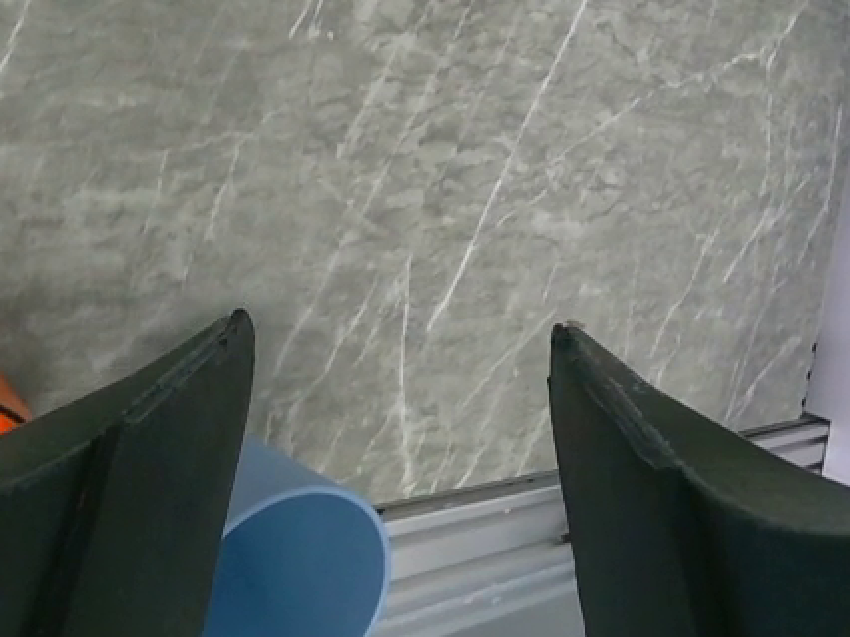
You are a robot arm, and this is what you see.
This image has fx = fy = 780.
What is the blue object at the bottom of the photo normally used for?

It is normally used for holding a drink.

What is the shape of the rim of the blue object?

Round

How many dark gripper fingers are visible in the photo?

Two gripper fingers

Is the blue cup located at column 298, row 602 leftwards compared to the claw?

Yes.

